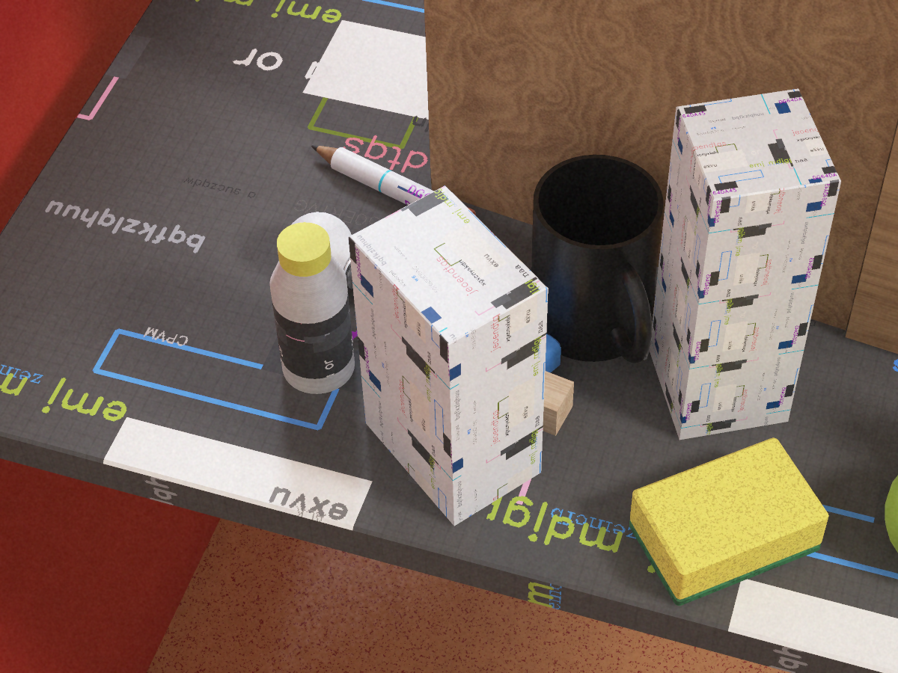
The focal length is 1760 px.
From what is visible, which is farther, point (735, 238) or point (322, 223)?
point (322, 223)

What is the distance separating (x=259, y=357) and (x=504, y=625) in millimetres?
792

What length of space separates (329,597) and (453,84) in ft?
2.84

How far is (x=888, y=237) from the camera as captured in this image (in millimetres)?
1011

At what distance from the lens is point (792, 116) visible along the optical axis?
36.24 inches

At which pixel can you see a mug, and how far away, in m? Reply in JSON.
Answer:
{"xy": [598, 274], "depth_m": 1.020}

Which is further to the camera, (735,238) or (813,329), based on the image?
(813,329)

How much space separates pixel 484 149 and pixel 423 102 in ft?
0.40

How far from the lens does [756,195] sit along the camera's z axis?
0.89 meters

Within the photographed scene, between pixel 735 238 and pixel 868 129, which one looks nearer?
pixel 735 238

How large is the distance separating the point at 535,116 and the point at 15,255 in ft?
1.15

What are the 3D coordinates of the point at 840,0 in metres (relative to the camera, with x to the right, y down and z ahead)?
(0.203, -0.174, 0.914)

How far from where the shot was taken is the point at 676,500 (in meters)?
0.98

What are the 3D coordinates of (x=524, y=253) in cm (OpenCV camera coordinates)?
(4.9, -5.4, 114.1)

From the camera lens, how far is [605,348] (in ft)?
3.53

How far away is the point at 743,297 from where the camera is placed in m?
0.95

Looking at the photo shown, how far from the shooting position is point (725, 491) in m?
0.98

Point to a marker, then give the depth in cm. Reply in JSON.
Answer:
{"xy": [373, 175], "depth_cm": 116.8}

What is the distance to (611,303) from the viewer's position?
1.04 m
